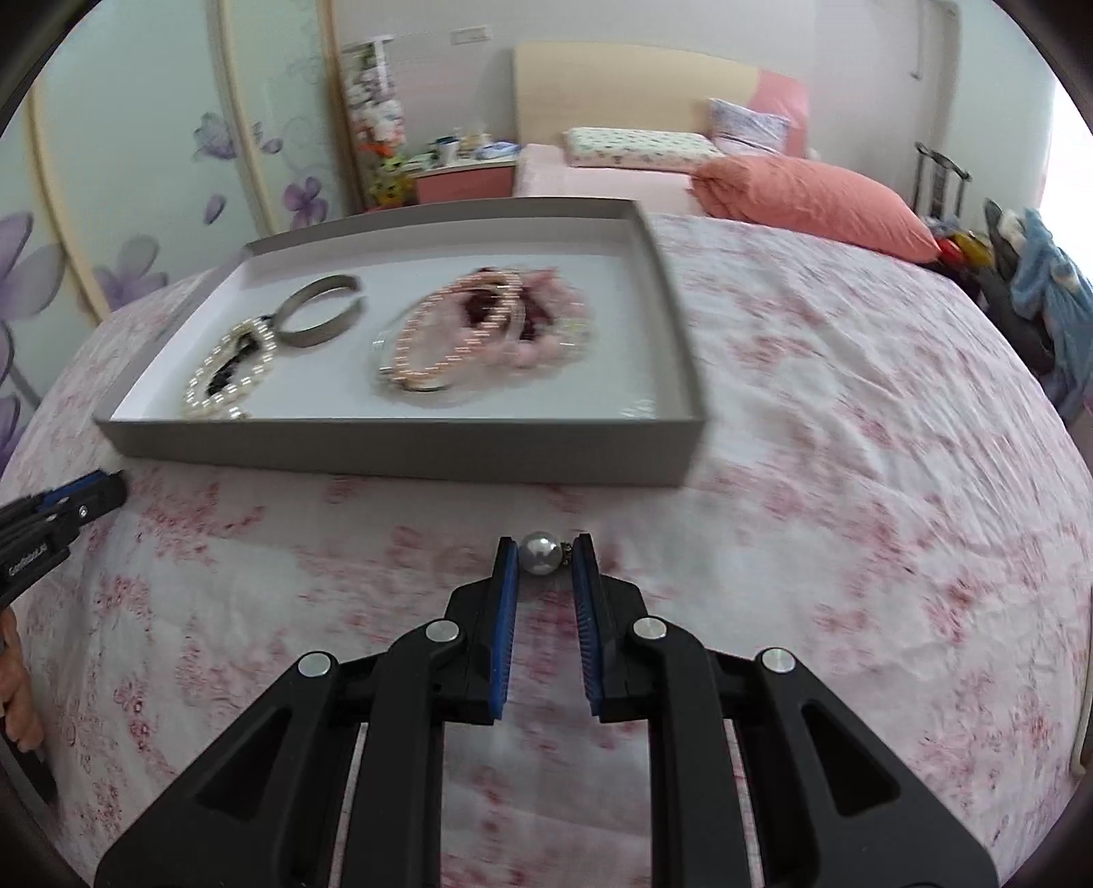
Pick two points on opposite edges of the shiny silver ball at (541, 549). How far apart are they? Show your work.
Physical size ~ 1.4 cm
Endpoints: (541, 531), (541, 576)
Apparent size = 576 - 531 = 45 px
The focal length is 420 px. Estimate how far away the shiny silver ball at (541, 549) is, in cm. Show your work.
Depth = focal length * physical size / apparent size = 420 * 1.4 / 45 = 13.1 cm
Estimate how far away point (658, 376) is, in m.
0.175
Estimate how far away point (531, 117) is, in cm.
154.4
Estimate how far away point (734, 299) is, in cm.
22.5
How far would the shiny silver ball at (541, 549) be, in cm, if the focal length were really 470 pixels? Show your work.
Depth = focal length * physical size / apparent size = 470 * 1.4 / 45 = 14.6 cm
